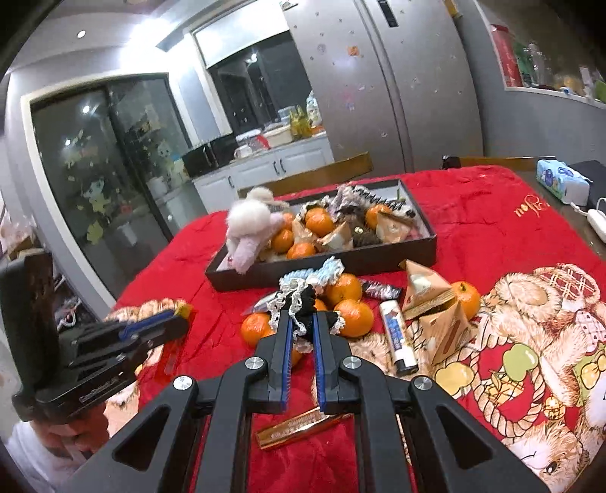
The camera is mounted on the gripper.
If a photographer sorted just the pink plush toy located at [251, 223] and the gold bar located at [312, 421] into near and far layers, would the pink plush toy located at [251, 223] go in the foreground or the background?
the background
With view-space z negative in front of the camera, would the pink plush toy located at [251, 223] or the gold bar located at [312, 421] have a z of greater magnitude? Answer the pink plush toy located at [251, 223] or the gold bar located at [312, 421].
the pink plush toy
